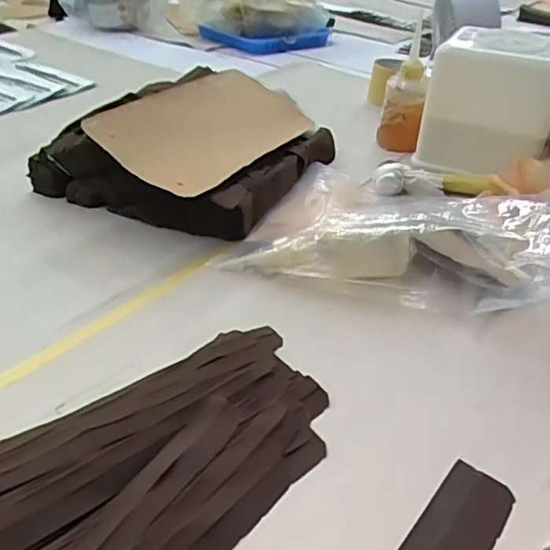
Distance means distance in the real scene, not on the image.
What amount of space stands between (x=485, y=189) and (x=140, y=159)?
421 millimetres

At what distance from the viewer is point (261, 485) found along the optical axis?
0.344 meters

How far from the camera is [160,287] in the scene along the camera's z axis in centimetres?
52.0

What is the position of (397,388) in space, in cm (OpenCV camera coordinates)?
(9.3, 8.6, 42.5)

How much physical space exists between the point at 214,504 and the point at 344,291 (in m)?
0.239

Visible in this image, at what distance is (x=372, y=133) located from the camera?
0.975 metres

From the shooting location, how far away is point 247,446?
0.362 meters

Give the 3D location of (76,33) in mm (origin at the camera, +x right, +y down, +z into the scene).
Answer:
(-481, -586, 1361)

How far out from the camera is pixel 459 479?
0.360 metres

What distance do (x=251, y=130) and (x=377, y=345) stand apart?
33.7 cm

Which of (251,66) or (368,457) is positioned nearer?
(368,457)

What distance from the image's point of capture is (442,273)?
517mm

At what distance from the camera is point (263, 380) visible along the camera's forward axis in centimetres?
41.0

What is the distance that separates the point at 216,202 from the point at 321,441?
277 millimetres

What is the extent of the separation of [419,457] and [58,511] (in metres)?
0.227

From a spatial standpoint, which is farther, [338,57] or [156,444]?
[338,57]

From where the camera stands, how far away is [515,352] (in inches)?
18.24

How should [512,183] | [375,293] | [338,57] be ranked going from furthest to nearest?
[338,57] → [512,183] → [375,293]

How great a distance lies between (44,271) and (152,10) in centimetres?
113.6

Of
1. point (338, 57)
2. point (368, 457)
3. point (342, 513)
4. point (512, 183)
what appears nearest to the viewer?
point (342, 513)

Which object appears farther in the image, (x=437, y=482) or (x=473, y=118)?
(x=473, y=118)

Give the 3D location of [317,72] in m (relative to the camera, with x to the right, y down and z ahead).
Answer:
(0.081, -0.391, 1.083)

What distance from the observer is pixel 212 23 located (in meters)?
1.355
